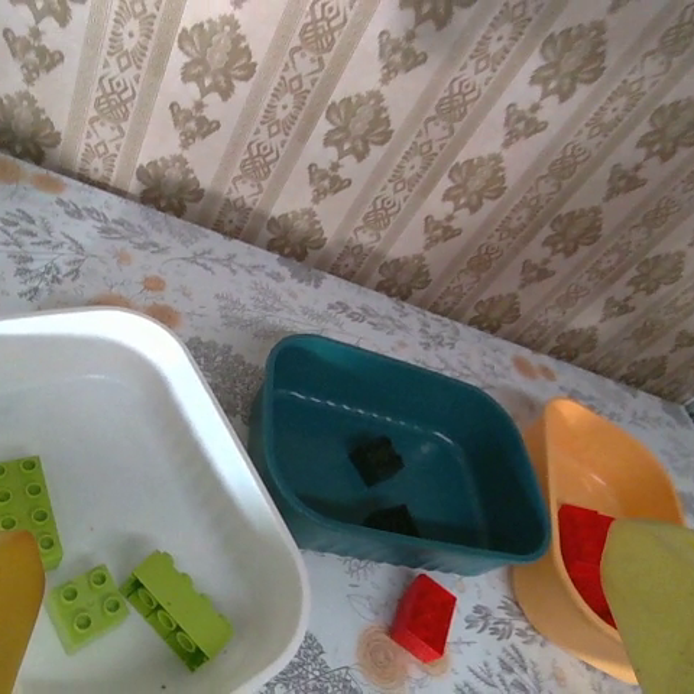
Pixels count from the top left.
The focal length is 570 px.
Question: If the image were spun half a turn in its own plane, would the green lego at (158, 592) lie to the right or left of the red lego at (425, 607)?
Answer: right

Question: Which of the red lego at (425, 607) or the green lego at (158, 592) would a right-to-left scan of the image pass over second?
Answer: the green lego

